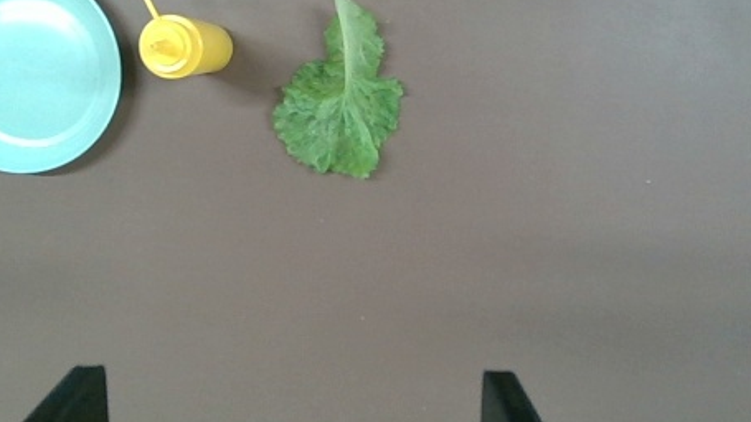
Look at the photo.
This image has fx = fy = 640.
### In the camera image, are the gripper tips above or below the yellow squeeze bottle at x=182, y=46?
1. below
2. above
1. below

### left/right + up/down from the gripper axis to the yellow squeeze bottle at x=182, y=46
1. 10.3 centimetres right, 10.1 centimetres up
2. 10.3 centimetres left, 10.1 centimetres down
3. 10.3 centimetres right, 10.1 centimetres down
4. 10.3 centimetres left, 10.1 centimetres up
4. 10.3 centimetres left, 10.1 centimetres up

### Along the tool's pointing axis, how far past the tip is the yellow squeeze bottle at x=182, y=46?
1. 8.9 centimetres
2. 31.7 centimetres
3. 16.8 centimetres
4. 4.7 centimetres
2. 31.7 centimetres

